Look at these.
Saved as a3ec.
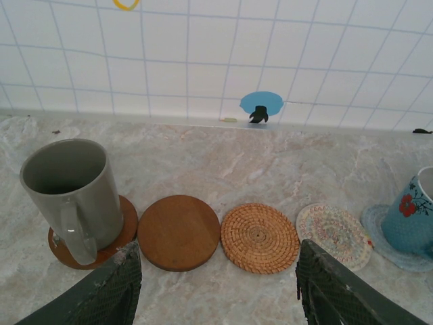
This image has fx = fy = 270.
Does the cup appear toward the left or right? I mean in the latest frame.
Right
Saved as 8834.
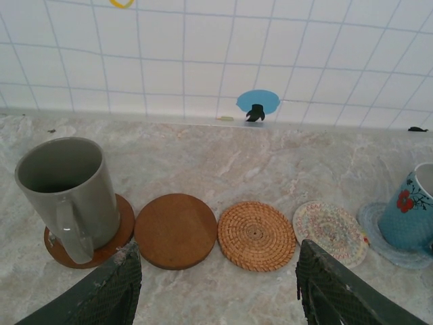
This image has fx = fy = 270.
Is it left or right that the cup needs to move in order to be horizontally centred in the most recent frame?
Right
